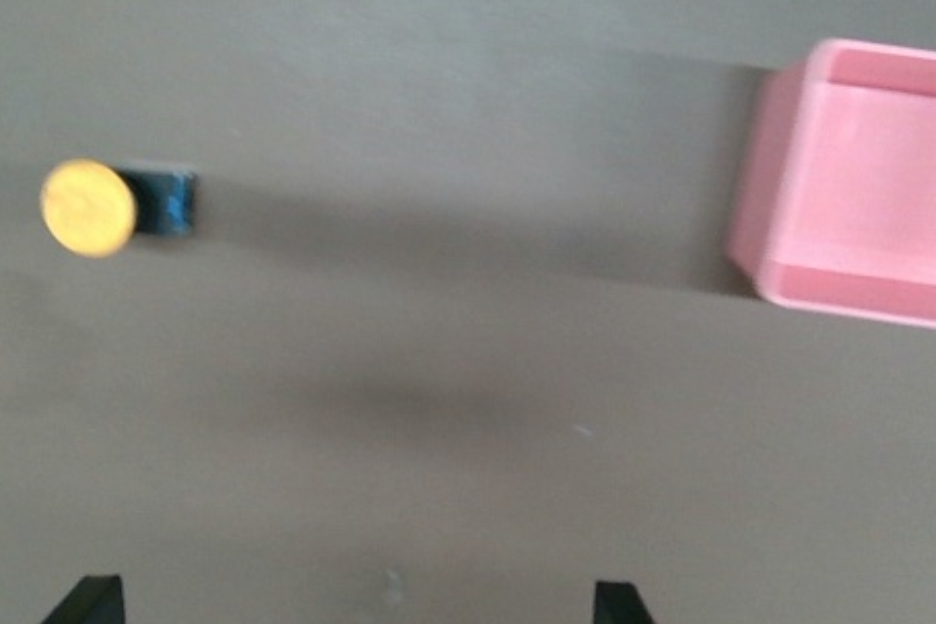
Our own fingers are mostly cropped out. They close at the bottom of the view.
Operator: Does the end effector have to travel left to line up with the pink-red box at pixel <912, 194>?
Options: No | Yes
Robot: No
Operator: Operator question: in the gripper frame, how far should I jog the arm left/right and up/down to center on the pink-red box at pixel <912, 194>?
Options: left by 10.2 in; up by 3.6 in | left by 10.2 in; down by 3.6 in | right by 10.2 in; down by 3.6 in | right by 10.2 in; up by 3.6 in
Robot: right by 10.2 in; up by 3.6 in
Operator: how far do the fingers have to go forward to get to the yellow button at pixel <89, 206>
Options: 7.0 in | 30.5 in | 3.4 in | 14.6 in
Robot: 7.0 in
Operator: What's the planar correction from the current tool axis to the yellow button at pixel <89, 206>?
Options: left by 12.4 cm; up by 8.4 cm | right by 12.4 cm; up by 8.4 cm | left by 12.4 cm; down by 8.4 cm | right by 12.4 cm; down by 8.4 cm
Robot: left by 12.4 cm; up by 8.4 cm
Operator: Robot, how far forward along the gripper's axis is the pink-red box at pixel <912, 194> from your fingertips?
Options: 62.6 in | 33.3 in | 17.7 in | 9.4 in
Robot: 9.4 in
